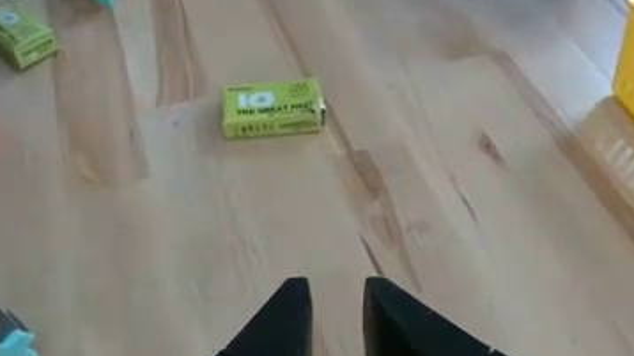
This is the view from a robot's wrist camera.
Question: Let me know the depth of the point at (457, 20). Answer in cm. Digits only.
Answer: 37.3

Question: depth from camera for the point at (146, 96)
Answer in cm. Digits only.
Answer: 32.7

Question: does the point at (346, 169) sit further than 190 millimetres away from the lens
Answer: yes

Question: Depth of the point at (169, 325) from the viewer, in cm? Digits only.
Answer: 24.0

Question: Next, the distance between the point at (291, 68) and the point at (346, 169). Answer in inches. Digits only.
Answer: 3.2

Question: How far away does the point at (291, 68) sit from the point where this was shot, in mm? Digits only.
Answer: 342

